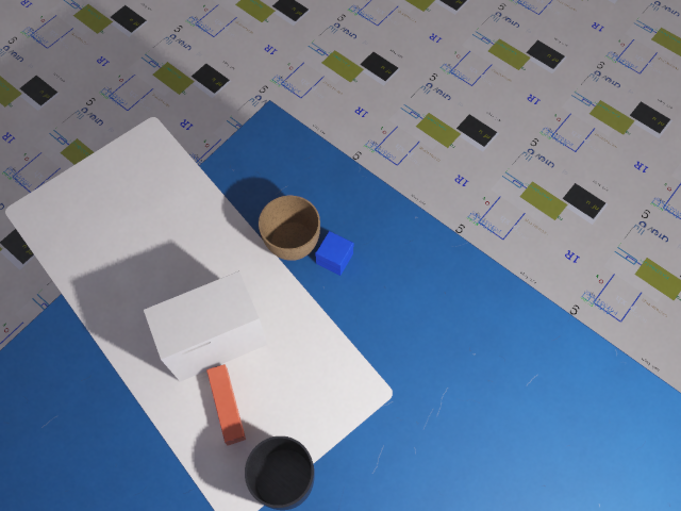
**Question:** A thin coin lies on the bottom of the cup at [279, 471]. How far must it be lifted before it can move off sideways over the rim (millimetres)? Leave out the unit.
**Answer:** 62

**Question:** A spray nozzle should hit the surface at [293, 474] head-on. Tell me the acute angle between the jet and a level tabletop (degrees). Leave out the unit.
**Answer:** 90

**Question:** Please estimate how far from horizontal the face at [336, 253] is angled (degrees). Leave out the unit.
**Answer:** 0

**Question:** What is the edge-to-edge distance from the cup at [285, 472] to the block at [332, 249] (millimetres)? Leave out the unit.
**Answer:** 218

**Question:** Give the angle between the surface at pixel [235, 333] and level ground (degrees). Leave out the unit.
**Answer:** 89

